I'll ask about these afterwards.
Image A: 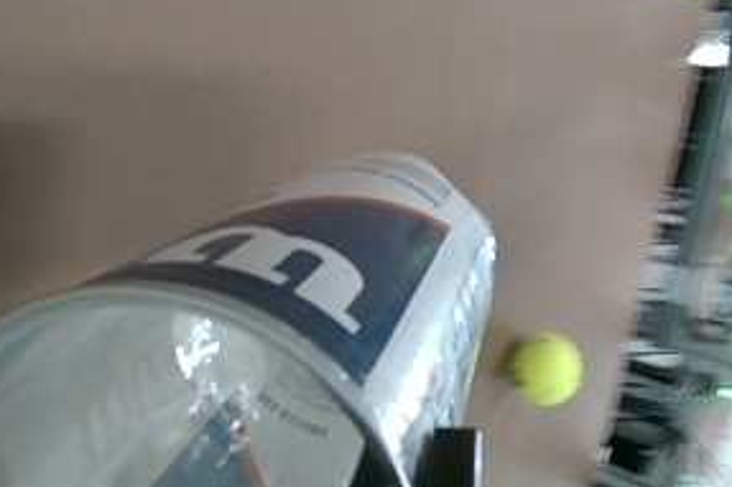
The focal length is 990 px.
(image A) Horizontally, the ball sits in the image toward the right.
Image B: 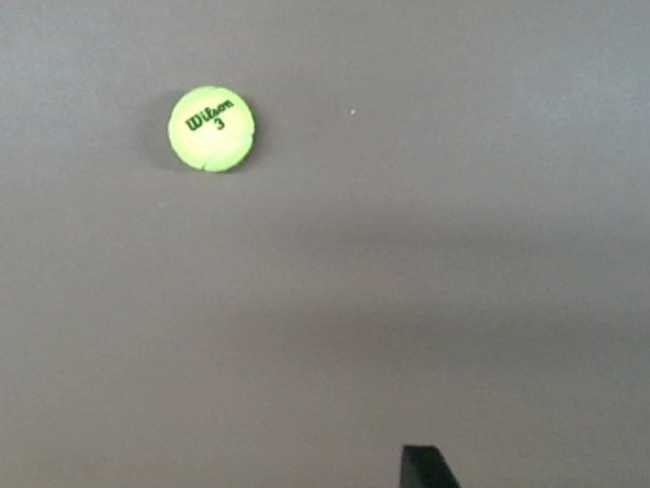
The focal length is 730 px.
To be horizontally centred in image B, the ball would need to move right.
